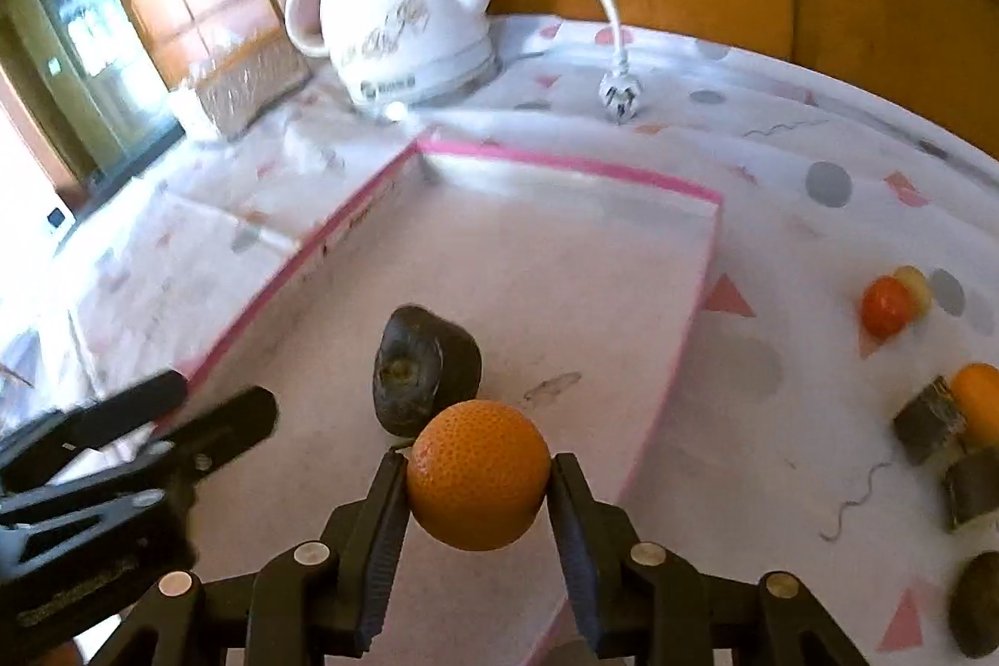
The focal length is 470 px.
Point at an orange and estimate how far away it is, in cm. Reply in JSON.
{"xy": [481, 460], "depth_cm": 10.4}
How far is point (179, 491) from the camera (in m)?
0.095
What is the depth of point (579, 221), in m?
0.231
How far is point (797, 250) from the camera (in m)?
0.195
